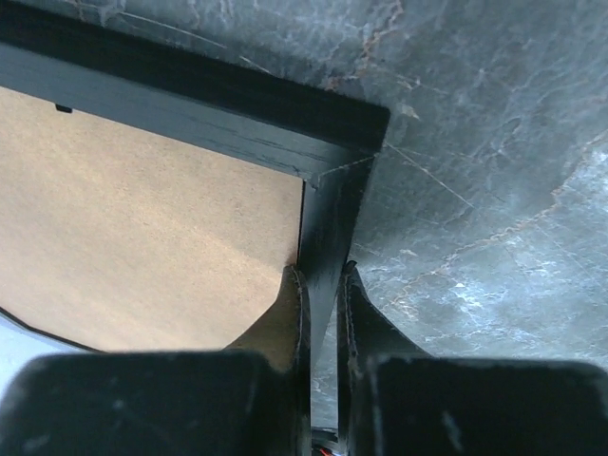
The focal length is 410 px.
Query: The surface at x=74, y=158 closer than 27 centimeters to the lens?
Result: Yes.
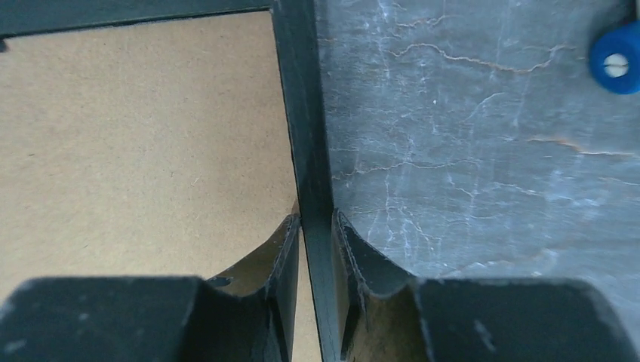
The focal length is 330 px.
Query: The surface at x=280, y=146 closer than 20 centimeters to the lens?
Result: Yes.
